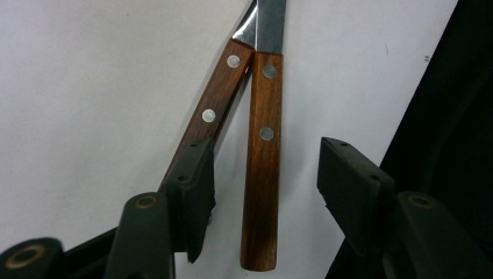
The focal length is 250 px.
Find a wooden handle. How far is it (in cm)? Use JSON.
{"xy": [259, 235], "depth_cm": 11.2}
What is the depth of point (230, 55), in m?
0.114
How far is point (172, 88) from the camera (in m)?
0.121
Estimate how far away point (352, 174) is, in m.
0.077
